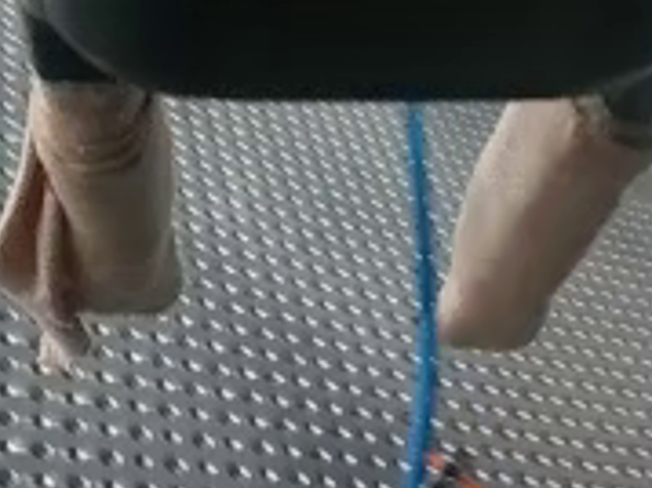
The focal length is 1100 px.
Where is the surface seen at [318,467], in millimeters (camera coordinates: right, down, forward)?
(-3, 99, 494)

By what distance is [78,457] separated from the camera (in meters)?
0.446

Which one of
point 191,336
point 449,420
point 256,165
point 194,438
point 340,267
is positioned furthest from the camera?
point 256,165

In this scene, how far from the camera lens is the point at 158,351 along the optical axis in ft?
1.657

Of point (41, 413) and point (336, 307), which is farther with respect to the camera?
point (336, 307)

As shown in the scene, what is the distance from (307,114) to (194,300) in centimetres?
22.2

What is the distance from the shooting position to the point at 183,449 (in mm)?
469

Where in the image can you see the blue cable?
[427, 336]

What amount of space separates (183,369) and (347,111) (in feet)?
0.982

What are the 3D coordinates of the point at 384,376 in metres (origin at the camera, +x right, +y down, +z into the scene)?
(0.029, 0.067, 0.562)

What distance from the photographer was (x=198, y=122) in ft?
2.169

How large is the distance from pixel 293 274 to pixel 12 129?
169 millimetres

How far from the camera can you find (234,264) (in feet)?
1.889

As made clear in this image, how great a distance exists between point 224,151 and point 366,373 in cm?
17.2

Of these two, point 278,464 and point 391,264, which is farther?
point 391,264

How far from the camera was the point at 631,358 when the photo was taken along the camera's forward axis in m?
0.673

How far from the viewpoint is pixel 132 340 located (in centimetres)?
50.4

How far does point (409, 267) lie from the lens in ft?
2.114
